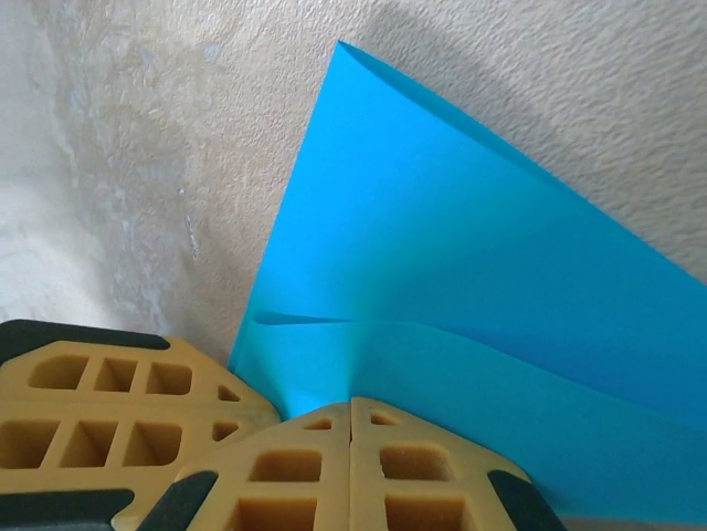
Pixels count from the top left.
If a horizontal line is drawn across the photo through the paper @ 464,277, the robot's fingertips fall below it.
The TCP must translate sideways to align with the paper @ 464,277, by 16 mm right.
